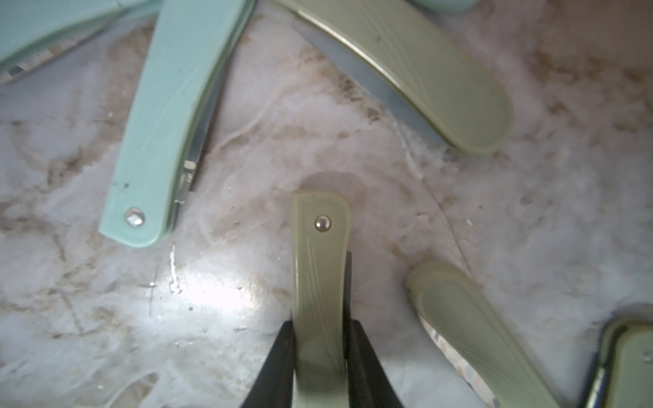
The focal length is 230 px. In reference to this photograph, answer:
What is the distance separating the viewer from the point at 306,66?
81mm

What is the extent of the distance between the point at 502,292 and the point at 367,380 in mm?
69

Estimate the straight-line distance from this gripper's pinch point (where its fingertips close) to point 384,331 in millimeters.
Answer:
26

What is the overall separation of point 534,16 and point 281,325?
0.141m

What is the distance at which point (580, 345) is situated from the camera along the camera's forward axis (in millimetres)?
98

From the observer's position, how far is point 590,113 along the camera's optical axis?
0.083m

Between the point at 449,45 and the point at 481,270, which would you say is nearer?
the point at 449,45

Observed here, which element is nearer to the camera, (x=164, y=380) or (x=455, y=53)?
(x=455, y=53)

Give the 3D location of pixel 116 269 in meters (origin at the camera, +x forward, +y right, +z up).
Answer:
(0.093, -0.083, -0.025)

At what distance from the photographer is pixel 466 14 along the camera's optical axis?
0.078 metres

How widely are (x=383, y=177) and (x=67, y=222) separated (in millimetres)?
124

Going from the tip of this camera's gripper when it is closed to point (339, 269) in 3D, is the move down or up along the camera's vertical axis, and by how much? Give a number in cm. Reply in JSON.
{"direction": "up", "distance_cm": 2.8}

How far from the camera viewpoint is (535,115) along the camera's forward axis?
3.28 inches

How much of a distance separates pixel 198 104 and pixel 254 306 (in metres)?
0.074

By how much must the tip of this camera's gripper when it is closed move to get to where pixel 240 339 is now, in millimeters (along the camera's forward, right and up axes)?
(2, -35, -4)

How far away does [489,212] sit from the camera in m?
0.089

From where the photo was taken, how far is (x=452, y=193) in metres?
0.088

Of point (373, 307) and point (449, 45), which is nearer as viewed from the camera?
point (449, 45)

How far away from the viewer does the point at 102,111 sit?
8.3 cm

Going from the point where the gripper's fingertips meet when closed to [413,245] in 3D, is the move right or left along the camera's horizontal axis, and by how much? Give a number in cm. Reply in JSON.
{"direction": "right", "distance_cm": 3.6}

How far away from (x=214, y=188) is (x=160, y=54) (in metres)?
0.042

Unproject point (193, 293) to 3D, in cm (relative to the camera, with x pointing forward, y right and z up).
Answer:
(9.4, -5.3, -3.5)

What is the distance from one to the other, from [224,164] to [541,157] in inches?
4.68

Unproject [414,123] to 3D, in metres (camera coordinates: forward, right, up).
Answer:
(0.082, 0.034, 0.026)

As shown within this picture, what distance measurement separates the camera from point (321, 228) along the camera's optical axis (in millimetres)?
85
